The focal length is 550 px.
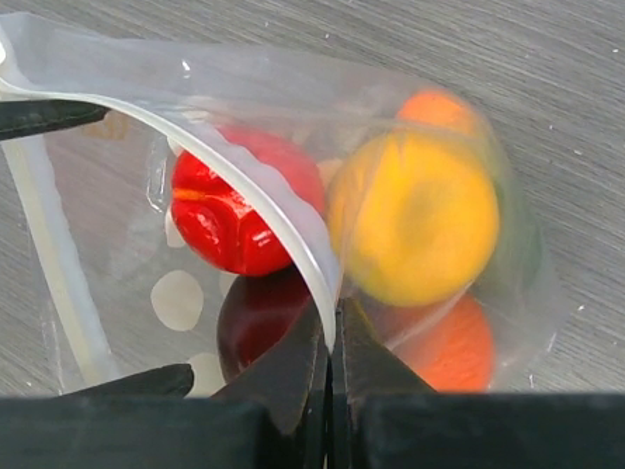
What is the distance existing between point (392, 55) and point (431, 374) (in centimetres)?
20.2

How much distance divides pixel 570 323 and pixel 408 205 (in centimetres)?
15.6

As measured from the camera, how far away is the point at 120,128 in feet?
1.259

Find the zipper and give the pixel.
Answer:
(243,186)

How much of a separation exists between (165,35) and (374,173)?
23.7cm

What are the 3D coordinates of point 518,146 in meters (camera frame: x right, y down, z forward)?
(0.124, -0.053, 0.324)

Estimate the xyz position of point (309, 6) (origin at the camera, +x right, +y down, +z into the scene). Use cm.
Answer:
(-0.2, -15.0, 36.4)

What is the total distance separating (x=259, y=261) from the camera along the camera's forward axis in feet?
0.729

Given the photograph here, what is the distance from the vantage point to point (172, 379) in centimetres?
17.5

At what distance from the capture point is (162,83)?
375mm

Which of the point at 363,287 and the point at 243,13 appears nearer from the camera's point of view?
the point at 363,287

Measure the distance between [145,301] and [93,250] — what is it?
2.07 inches

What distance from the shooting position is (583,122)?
0.316 m

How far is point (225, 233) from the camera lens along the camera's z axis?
220 mm

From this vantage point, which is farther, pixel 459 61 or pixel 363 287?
pixel 459 61

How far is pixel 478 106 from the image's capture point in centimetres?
33.2

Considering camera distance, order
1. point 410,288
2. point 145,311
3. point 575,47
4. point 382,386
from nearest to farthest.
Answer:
1. point 382,386
2. point 410,288
3. point 575,47
4. point 145,311

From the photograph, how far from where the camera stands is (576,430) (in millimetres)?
32
